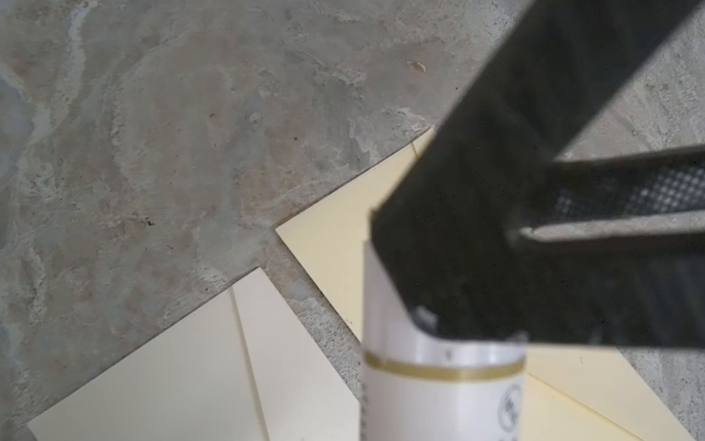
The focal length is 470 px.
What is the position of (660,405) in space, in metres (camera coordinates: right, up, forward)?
(0.166, -0.093, 0.224)

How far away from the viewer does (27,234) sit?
0.775ft

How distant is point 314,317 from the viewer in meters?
0.230

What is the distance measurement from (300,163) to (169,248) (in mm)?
77

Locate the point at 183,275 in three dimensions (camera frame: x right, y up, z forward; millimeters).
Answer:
(-79, -27, 234)

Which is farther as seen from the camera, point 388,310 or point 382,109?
point 382,109

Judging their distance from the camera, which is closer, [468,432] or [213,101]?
[468,432]

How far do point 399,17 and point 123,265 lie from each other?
0.212 m

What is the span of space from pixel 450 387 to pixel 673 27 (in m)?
0.042

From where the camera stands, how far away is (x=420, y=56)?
30.6 cm

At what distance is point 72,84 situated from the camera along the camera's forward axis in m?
0.272

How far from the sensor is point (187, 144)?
264mm

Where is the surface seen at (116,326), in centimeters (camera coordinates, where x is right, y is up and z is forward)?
(-10.5, -4.6, 22.2)

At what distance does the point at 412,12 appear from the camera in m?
0.320

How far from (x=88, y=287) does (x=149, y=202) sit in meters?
0.047

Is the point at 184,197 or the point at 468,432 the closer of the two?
the point at 468,432

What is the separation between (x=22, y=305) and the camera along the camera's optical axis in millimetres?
223

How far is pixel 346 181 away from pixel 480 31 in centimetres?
14.3

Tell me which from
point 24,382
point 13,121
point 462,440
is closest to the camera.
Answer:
point 462,440

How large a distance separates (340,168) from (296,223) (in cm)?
4.3

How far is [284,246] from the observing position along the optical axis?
245 millimetres

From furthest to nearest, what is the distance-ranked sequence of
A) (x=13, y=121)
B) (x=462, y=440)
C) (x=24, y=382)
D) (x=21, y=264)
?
1. (x=13, y=121)
2. (x=21, y=264)
3. (x=24, y=382)
4. (x=462, y=440)

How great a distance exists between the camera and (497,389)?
0.059 meters
